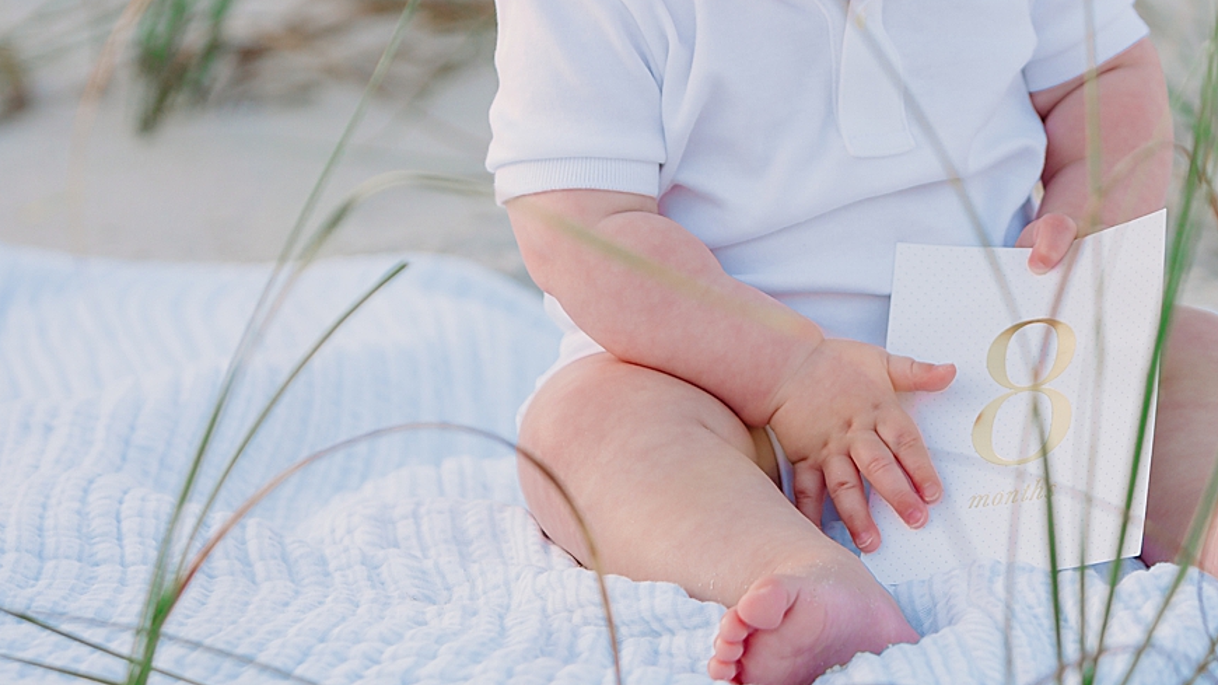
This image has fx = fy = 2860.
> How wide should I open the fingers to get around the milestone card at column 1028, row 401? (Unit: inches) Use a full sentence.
The width across the milestone card at column 1028, row 401 works out to 3.8in.
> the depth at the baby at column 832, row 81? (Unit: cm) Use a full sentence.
From the viewpoint of this photo, the baby at column 832, row 81 is 101.6cm away.
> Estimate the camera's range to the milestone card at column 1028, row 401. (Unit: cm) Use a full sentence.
The milestone card at column 1028, row 401 lies at roughly 101.1cm from the camera.
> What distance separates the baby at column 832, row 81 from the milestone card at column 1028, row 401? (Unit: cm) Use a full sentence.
The distance of the baby at column 832, row 81 from the milestone card at column 1028, row 401 is about 13.2cm.
